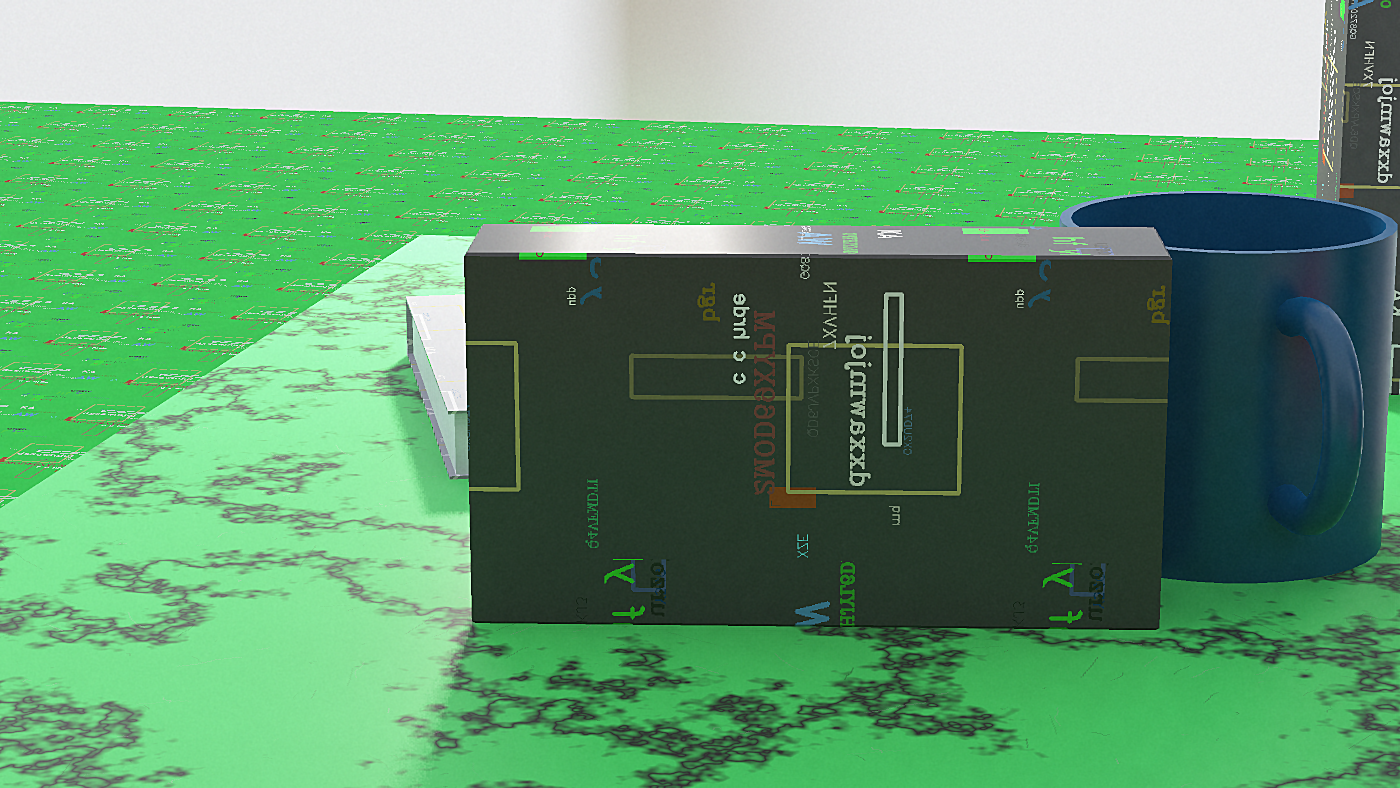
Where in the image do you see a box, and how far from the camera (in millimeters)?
[817,425], 752 millimeters

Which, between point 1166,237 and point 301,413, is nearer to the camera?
point 1166,237

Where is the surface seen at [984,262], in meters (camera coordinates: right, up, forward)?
(0.069, 0.032, 0.741)

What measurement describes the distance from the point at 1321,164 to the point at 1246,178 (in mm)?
4006

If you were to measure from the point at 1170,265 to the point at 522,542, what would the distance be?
0.571 feet

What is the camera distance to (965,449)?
2.468 ft

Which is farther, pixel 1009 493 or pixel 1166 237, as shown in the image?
pixel 1166 237

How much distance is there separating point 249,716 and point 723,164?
4.460 metres

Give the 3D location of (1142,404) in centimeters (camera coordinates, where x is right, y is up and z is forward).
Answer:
(10.8, -0.3, 74.8)

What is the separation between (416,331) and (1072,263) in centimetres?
34.9

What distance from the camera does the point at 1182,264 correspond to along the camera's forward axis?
783 millimetres

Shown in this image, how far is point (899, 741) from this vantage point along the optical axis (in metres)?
0.687

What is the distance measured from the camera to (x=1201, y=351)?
2.580 feet

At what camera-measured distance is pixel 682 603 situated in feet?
2.510

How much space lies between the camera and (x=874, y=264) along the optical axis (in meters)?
0.742

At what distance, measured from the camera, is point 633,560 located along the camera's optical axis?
2.503ft

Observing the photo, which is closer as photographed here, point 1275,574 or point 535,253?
point 535,253

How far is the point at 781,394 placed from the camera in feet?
2.464
